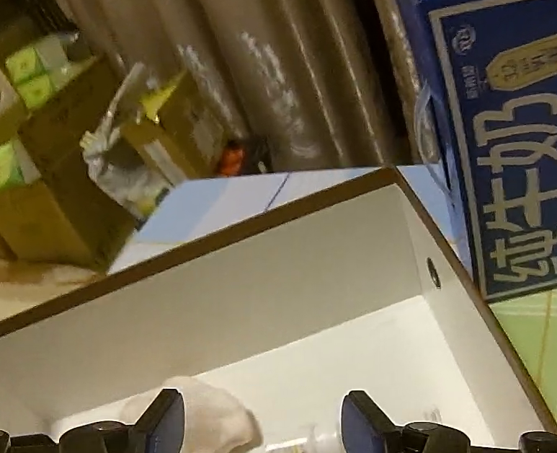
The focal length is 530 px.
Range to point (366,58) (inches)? It's roughly 55.0 in from the lens.
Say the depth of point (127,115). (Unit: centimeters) 112.9 cm, roughly.
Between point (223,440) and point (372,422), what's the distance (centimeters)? It's about 24.7 cm.
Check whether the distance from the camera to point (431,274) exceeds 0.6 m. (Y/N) N
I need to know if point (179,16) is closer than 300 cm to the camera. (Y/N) Y
